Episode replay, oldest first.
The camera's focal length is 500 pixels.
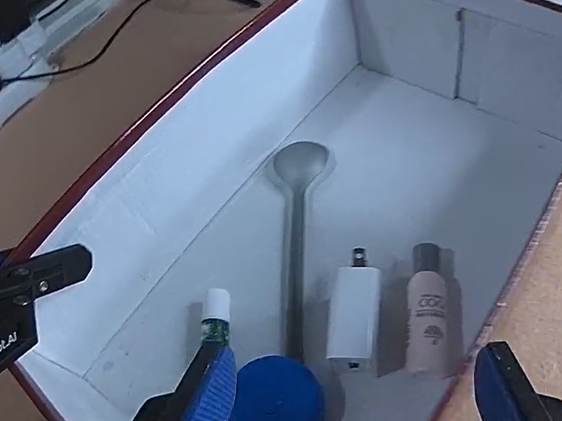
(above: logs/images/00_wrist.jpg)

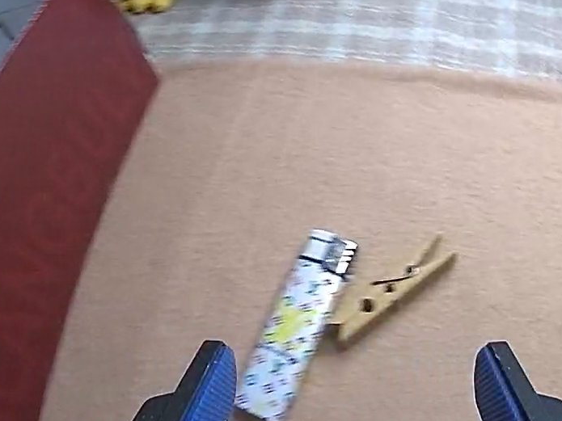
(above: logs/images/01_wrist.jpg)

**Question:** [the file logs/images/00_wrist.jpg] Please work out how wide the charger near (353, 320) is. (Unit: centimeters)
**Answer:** 2.3 cm.

